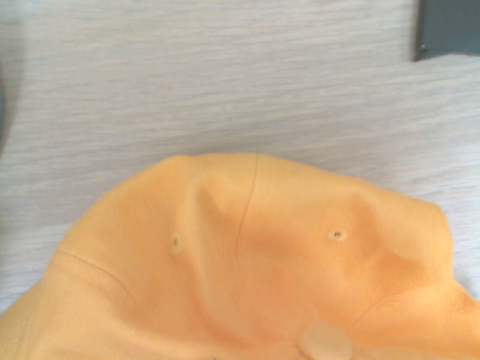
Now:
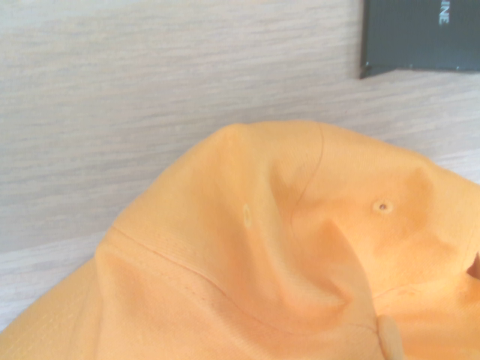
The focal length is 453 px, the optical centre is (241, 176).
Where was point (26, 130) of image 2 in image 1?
[79, 105]
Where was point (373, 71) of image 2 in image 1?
[428, 54]
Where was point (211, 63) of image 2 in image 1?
[264, 42]
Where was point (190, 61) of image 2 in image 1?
[244, 40]
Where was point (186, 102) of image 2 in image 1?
[237, 81]
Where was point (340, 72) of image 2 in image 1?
[394, 54]
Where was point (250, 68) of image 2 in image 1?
[303, 48]
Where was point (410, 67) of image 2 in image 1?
[465, 51]
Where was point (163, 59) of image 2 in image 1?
[217, 37]
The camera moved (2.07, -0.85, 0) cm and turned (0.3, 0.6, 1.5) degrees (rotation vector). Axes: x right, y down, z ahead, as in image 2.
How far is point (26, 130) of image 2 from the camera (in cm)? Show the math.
Same point in image 1: (79, 105)
Lens distortion: small
Without the rotation = (79, 105) rotated by (-0.3, -0.6, -1.5) degrees = (72, 111)
Shift in x = 72 - 26 = 46 px
Pixels from centre = 72 - 241 = -169 px
Depth = (focal length * move right - pixels from centre * move ahead) / shift = (453 * 2.07 - (-169) * 0) / 46 = (937.71 - 0) / 46 = 937.71 / 46 = 20.4 cm
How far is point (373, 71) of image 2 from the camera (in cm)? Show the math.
Same point in image 1: (428, 54)
Lens distortion: small
Without the rotation = (428, 54) rotated by (-0.3, -0.6, -1.5) degrees = (419, 52)
Shift in x = 419 - 373 = 46 px
Pixels from centre = 419 - 241 = 178 px
Depth = (focal length * move right - pixels from centre * move ahead) / shift = (453 * 2.07 - 178 * 0) / 46 = (937.71 - 0) / 46 = 937.71 / 46 = 20.4 cm
